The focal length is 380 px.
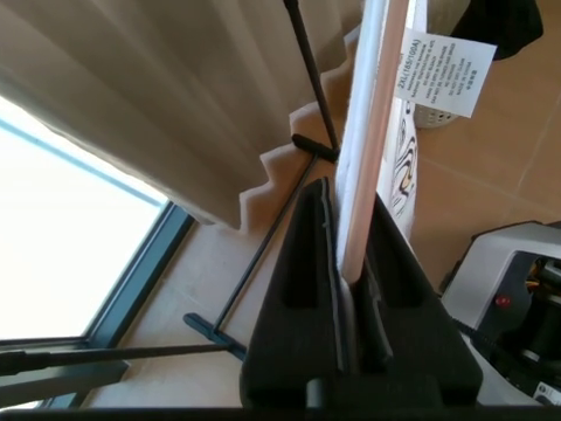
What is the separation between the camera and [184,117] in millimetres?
906

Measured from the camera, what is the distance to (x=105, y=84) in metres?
0.73

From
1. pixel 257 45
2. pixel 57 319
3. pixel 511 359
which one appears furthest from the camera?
pixel 57 319

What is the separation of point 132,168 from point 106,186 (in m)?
0.42

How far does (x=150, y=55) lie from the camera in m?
0.73

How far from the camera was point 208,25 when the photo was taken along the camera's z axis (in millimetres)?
830

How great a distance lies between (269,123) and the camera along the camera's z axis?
124.6cm

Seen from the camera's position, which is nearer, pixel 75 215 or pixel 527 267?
pixel 527 267

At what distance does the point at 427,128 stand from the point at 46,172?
114.0 centimetres

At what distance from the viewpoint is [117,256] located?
1350mm

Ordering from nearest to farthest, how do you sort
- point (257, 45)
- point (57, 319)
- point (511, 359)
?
point (511, 359)
point (257, 45)
point (57, 319)

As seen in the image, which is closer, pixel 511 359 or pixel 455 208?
pixel 511 359

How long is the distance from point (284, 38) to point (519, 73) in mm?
837

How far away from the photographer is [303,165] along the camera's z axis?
54.42 inches

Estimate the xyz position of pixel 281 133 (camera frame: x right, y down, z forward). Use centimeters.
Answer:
(0.1, -26.7, 133.2)

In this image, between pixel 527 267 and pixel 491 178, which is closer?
pixel 527 267

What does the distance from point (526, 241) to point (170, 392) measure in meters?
1.16

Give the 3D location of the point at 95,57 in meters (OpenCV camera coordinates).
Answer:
(-0.318, -0.263, 0.680)

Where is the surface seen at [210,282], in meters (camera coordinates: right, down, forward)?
(-0.242, 0.247, 1.355)

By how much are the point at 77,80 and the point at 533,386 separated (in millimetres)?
1127

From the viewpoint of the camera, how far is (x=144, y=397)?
1.30 metres

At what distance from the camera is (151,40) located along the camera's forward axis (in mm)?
751

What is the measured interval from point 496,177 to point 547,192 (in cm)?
15.7
